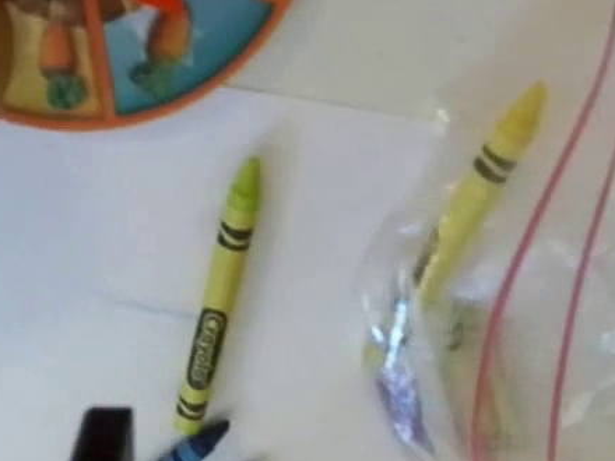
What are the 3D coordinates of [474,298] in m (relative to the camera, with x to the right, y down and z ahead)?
(0.046, 0.019, 0.293)

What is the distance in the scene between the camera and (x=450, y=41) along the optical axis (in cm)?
24.4

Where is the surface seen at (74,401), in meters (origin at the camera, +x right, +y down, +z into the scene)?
(-0.066, 0.048, 0.281)

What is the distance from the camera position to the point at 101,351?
0.894ft

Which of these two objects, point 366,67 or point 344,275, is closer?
point 366,67

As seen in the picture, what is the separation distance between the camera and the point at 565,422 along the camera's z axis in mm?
335

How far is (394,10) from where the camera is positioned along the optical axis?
235 millimetres

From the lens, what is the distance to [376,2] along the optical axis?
233mm

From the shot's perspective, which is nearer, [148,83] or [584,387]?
[148,83]

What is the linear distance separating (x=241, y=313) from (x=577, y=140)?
9.7 cm

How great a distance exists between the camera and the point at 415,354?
0.300 meters

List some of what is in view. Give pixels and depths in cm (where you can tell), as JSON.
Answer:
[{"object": "clear zip bag", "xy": [610, 391]}, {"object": "yellow crayon", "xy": [481, 187], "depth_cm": 27.0}, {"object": "picture disc", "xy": [162, 62], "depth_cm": 22.5}, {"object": "yellow-green crayon", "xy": [221, 299], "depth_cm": 26.4}]

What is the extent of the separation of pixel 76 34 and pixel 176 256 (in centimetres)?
6.7

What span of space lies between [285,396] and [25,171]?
0.107 metres

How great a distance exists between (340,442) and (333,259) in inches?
2.89

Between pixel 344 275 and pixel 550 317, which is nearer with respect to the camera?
pixel 344 275

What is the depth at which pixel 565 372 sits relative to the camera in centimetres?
32.0

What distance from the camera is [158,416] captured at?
11.53 inches
